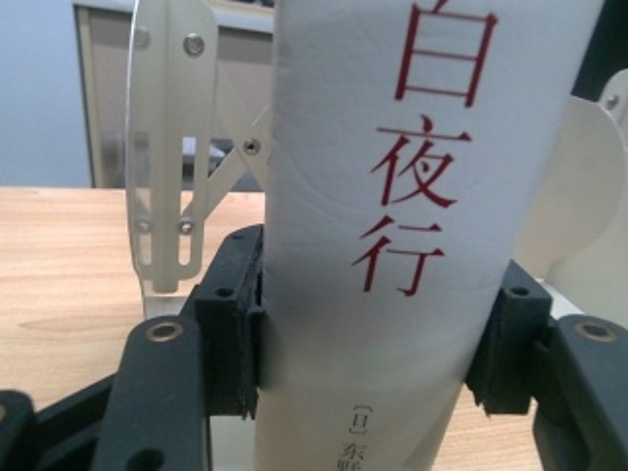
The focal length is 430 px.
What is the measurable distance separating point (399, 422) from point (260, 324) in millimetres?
33

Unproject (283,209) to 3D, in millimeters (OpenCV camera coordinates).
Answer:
(-5, -4, 67)

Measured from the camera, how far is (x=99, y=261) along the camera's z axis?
28.6 centimetres

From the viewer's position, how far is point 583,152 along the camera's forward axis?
22.2 cm

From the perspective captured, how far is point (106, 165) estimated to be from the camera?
4.374 feet

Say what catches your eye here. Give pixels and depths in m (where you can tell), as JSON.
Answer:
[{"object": "white book", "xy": [401, 244], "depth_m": 0.065}, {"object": "plate", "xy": [163, 167]}]

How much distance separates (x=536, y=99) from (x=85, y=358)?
231 mm

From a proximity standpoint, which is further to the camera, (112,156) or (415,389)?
(112,156)

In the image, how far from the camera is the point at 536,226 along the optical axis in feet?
0.834

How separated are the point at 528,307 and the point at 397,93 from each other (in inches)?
1.85

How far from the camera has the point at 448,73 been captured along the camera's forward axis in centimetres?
5.4

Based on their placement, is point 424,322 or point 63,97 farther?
point 63,97

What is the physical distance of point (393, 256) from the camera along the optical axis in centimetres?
6.6

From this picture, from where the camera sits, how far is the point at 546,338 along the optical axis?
7.8 cm

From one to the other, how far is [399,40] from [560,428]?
0.213ft

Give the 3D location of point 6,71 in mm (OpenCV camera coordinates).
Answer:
(-772, -412, 1047)

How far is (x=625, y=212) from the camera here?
29.8cm
